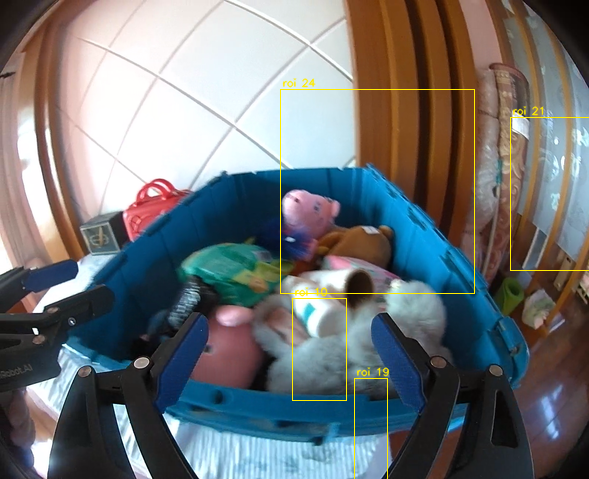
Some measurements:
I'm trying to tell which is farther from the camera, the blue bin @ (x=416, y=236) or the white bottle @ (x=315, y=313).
the blue bin
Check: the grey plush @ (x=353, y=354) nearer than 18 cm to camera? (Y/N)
Y
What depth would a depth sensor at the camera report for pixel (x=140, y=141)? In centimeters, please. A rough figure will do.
about 71 cm
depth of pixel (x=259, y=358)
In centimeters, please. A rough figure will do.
about 18 cm
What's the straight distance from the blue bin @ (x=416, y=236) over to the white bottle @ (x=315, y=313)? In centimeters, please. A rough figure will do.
about 18 cm
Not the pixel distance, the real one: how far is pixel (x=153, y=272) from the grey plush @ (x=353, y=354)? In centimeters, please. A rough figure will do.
about 28 cm
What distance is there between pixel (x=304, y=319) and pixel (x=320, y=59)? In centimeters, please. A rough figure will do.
about 84 cm
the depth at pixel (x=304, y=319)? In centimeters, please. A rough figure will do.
about 17 cm
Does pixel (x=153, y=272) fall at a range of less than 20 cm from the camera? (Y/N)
N
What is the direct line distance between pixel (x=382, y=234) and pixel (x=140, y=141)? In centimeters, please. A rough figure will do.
about 97 cm
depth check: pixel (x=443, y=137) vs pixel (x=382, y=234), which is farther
pixel (x=443, y=137)
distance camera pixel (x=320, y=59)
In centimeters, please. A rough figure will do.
about 58 cm
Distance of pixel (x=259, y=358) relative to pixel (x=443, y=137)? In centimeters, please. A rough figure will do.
about 82 cm
